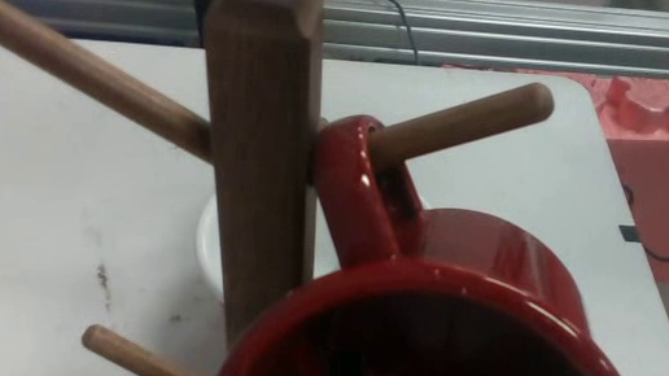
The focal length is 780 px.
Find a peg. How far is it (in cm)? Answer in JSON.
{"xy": [469, 123], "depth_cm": 18.3}
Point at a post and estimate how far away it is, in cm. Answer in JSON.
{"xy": [261, 148], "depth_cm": 18.2}
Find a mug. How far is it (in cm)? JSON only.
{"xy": [507, 302], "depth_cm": 16.5}
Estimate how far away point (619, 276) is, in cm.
55.6
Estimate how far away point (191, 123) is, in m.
0.195
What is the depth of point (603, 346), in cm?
50.9
